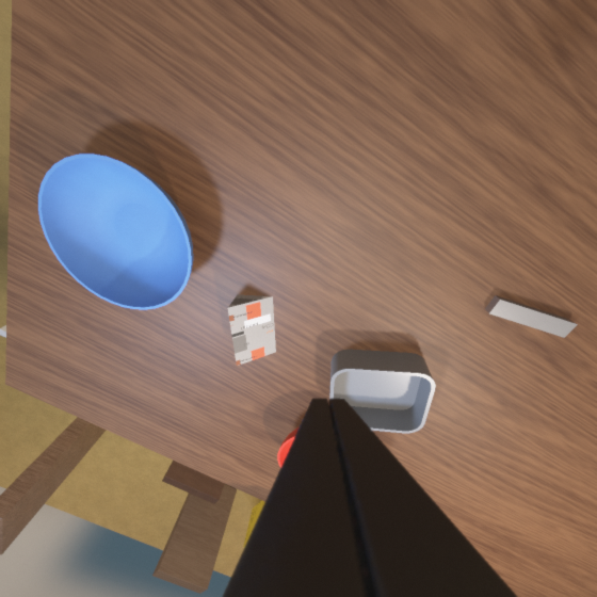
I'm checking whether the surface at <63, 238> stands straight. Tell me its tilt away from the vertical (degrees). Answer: 25 deg
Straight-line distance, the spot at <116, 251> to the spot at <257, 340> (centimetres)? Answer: 20.0 cm
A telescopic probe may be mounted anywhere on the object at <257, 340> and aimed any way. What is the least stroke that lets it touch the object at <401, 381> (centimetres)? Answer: 7.7 cm
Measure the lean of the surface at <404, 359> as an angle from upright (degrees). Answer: 0 deg
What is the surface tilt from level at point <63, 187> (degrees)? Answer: 62 deg
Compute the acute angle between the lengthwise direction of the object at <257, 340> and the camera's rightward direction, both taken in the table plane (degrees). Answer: 90 deg
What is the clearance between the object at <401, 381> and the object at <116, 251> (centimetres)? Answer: 20.0 cm
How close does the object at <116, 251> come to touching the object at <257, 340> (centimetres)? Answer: 5.1 cm
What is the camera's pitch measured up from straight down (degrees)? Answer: 29 deg
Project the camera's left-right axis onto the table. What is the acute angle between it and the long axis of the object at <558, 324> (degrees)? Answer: 16 deg
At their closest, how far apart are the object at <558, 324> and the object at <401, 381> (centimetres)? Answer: 9.2 cm
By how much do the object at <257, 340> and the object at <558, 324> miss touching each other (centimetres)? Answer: 24.5 cm
